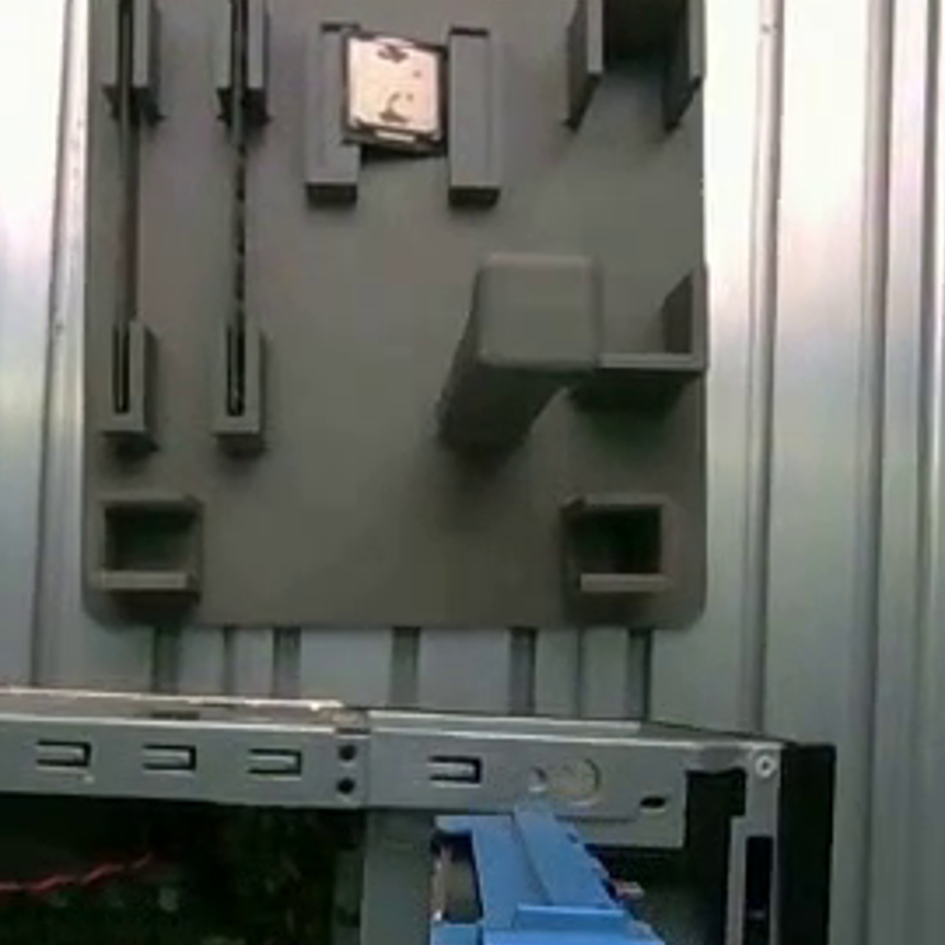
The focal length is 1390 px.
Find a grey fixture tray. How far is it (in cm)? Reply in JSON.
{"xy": [404, 306], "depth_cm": 46.2}
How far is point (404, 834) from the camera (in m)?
0.306
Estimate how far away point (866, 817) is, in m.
0.479
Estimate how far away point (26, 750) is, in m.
0.287
